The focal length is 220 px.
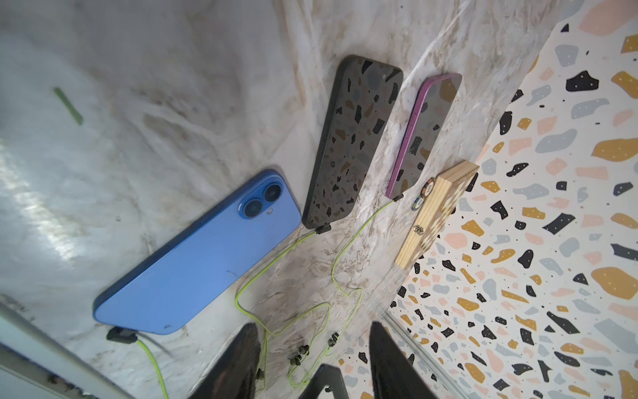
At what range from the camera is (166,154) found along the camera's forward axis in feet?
0.379

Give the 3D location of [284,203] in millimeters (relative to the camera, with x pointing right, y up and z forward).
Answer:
(-25, 3, 185)

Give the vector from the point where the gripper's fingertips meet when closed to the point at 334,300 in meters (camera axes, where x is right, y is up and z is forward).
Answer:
(0.037, -0.115, 0.333)

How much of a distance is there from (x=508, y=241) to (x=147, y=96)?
0.752 m

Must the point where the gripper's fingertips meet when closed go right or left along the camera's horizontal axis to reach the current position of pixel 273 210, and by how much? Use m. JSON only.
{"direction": "left", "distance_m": 0.034}

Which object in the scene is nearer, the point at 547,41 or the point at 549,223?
the point at 547,41

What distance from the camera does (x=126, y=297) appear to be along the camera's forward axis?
0.142 meters

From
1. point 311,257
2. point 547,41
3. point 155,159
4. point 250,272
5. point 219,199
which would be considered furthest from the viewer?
point 547,41

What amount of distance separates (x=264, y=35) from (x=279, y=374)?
540 millimetres

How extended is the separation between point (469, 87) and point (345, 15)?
25.0 centimetres

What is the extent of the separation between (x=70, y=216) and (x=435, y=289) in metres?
0.907

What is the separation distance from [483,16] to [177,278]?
0.362 meters

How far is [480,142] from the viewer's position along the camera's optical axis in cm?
47.7

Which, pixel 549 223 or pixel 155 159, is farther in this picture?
pixel 549 223

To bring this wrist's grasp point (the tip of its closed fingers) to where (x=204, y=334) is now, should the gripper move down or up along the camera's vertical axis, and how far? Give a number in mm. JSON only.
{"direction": "down", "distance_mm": 69}

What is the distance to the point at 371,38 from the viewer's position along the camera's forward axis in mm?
158

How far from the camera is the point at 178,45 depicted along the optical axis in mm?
97

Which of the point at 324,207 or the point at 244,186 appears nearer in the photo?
the point at 244,186

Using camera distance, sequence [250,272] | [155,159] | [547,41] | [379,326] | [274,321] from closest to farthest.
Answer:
[379,326] < [155,159] < [250,272] < [274,321] < [547,41]

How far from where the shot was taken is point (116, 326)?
0.504ft

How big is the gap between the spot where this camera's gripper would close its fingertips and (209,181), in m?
0.103

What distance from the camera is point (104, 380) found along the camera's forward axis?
0.177 meters

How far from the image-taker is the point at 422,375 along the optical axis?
87.9 cm

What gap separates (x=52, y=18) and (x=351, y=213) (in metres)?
0.257

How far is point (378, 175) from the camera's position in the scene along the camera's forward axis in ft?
0.895

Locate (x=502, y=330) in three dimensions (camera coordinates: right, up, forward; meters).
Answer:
(0.548, -0.334, 0.651)

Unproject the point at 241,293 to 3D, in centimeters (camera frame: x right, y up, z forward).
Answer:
(-7.5, -8.2, 22.7)
